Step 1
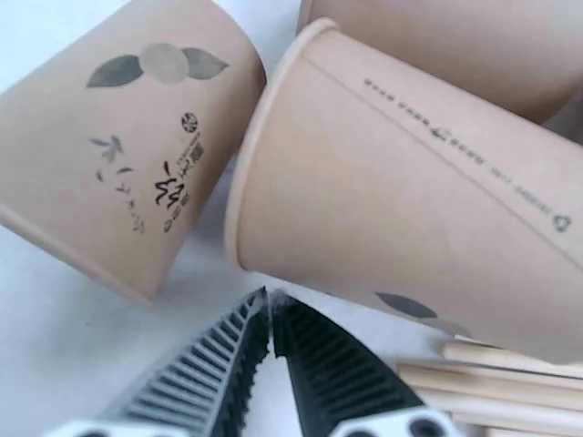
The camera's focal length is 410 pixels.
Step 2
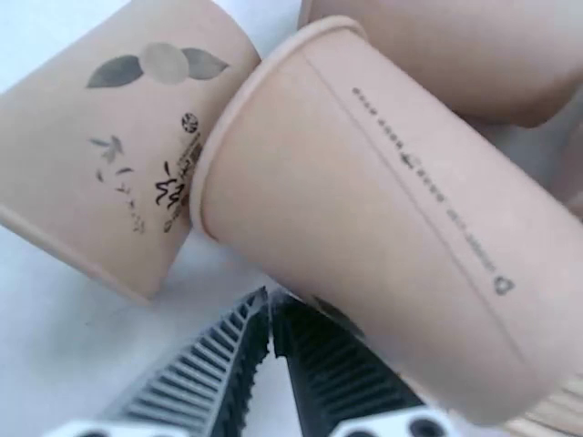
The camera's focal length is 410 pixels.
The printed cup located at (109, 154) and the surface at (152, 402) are six centimetres apart.
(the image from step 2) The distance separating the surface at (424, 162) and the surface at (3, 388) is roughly twenty centimetres.
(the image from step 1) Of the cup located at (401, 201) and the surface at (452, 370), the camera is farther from the surface at (452, 370).
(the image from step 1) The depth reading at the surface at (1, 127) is nine centimetres.
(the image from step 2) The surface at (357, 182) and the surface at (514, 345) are five centimetres apart.
